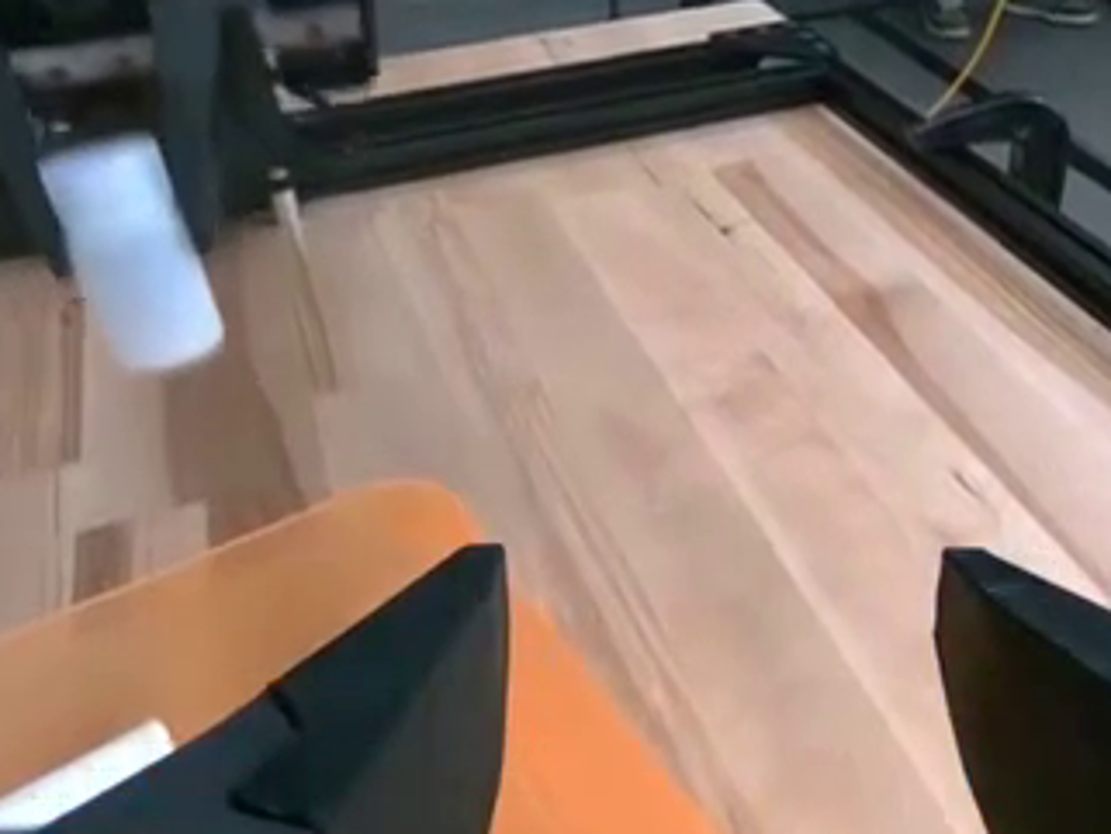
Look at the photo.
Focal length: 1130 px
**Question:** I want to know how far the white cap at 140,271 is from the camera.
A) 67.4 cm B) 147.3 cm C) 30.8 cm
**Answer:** C

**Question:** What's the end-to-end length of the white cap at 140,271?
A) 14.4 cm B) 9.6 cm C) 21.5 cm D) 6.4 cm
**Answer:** D

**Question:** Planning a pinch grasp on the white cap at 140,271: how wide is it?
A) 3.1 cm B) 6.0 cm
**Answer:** A

